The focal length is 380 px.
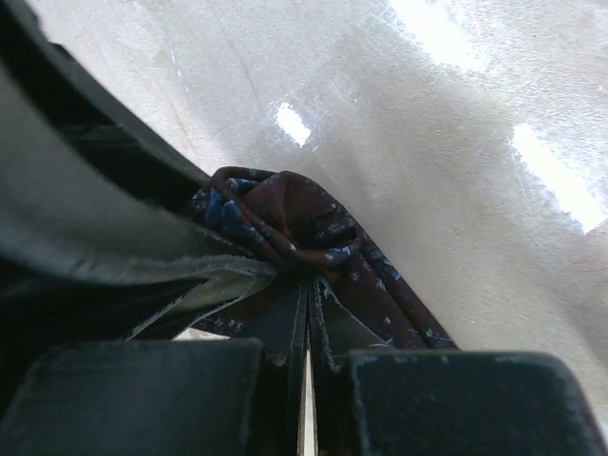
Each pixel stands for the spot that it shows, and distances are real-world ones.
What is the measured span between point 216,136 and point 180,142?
0.072ft

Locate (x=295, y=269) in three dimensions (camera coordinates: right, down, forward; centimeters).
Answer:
(-0.5, 1.2, 12.7)

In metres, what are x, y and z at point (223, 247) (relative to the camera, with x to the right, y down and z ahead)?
(-0.021, 0.003, 0.089)

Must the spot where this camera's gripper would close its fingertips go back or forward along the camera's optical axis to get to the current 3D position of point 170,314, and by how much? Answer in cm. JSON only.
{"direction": "back", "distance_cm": 5.3}

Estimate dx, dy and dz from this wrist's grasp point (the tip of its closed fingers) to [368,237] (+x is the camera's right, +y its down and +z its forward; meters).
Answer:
(0.025, -0.016, 0.007)

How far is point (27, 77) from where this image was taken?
2.41 inches

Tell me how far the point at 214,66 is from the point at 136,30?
5.0 cm

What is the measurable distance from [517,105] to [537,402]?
5.06 inches

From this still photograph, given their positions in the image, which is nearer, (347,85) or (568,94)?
(568,94)

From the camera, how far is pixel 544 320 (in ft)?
0.459

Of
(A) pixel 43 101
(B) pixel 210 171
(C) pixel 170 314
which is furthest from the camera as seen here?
(B) pixel 210 171

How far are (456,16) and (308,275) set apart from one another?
10.7 cm

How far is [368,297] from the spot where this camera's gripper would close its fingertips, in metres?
0.026

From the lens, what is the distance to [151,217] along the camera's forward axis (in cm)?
6.4

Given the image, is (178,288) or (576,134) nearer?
(178,288)

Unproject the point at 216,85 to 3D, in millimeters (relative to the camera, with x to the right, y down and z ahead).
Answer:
(-45, -70, 174)

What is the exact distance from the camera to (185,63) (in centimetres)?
17.7

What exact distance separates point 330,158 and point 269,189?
5.3cm

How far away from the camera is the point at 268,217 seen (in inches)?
4.45

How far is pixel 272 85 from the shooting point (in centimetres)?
16.3

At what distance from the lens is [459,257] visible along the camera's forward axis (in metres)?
0.147

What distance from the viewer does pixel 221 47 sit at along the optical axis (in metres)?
0.169

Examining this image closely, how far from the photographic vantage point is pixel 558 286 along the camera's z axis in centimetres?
13.6

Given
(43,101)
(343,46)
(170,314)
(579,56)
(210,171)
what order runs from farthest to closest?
1. (210,171)
2. (343,46)
3. (579,56)
4. (170,314)
5. (43,101)

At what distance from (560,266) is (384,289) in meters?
0.065

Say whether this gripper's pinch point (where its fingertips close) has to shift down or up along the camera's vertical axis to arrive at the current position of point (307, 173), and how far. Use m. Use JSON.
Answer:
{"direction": "up", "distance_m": 0.044}
